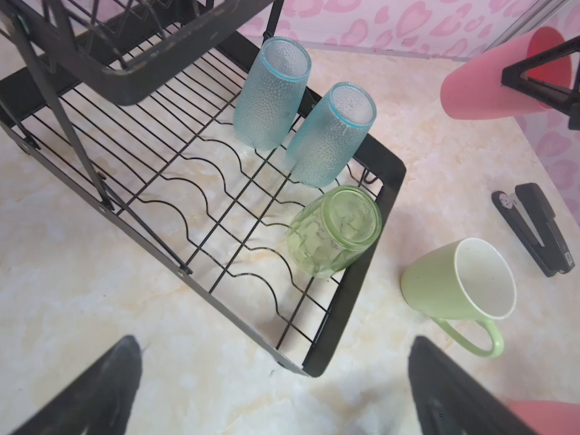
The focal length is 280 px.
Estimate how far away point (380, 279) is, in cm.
39.2
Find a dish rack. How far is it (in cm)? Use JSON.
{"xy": [129, 145], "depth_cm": 34.3}
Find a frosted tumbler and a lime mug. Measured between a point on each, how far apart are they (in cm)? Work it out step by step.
Frosted tumbler: pixel (270, 99), depth ≈ 31.5 cm
Lime mug: pixel (457, 283), depth ≈ 30.0 cm
Gap across the image ≈ 27.5 cm
Depth gap = 31.5 - 30.0 = 1.5 cm
Total distance = √(gap across the image² + depth gap²) = √(27.5² + 1.5²) = 27.5 cm
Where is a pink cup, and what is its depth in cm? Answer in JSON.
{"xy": [566, 423], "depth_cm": 30.4}
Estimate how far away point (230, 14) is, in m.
0.143
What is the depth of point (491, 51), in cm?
31.4
